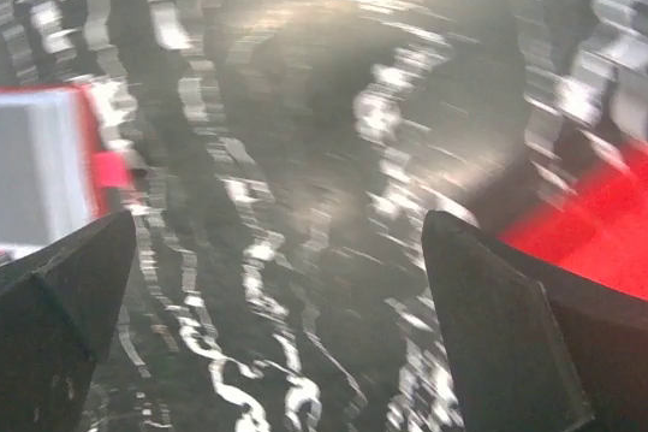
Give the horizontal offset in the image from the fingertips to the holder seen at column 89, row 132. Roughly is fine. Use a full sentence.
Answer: The horizontal offset in the image from the tool tip to the holder seen at column 89, row 132 is 4 in to the left.
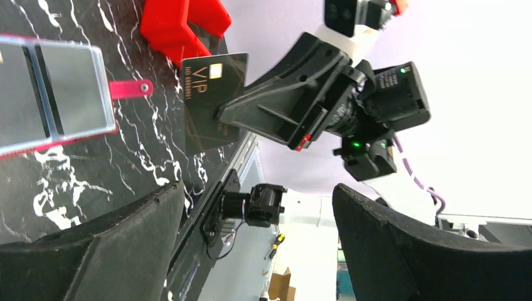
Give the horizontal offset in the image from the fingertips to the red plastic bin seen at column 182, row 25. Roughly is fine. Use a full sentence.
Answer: The horizontal offset in the image from the tool tip to the red plastic bin seen at column 182, row 25 is 4 in to the left.
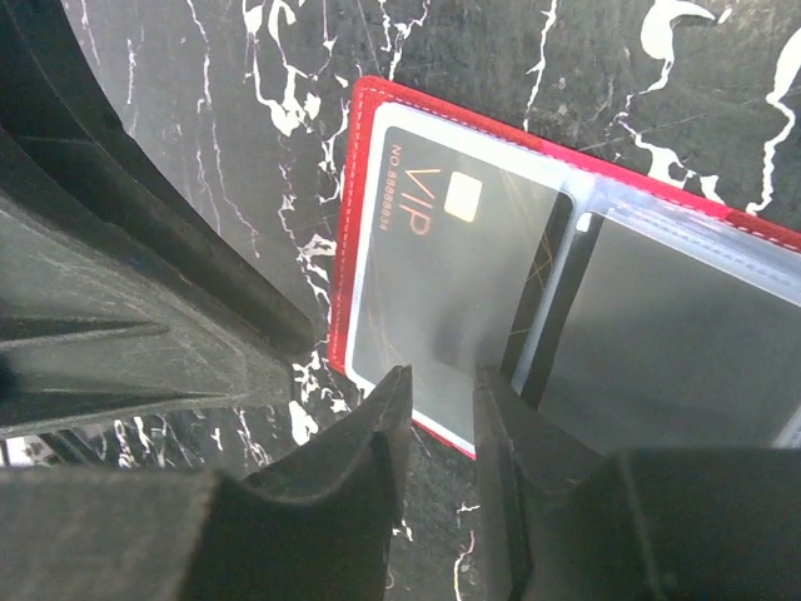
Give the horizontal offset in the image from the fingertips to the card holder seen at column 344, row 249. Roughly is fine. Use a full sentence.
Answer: The horizontal offset in the image from the tool tip to the card holder seen at column 344, row 249 is 1 in to the left.
